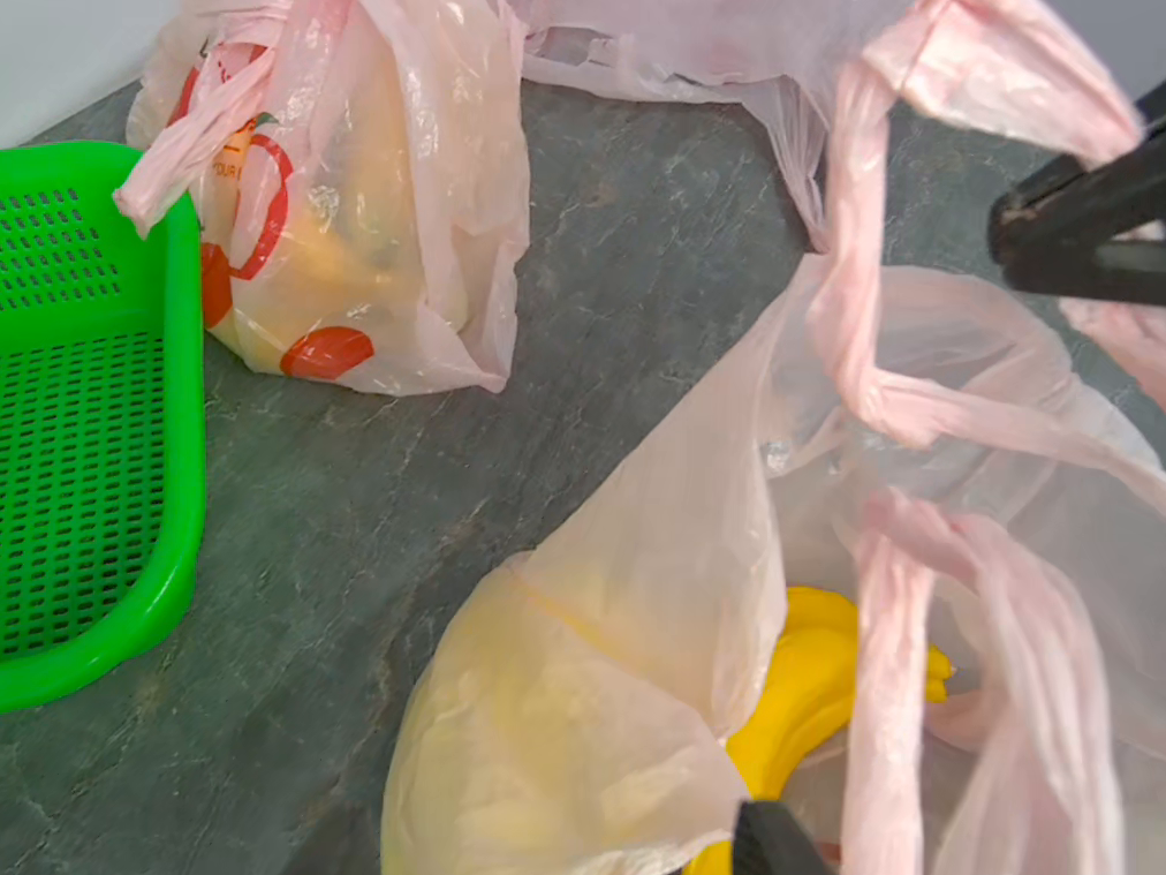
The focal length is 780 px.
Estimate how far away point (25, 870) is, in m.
0.343
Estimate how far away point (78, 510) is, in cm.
41.2
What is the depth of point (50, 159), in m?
0.397
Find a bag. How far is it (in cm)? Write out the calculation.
Location: (324, 112)
Opposite edges: (143, 157), (524, 147)
Span in the image = √((524 - 143)² + (157 - 147)²) = 381 px
True span ≈ 18.6 cm
Depth = focal length × true span / span in the image = 780 × 18.6 / 381 = 38.1 cm
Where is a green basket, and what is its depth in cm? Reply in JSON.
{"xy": [32, 487], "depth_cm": 41.6}
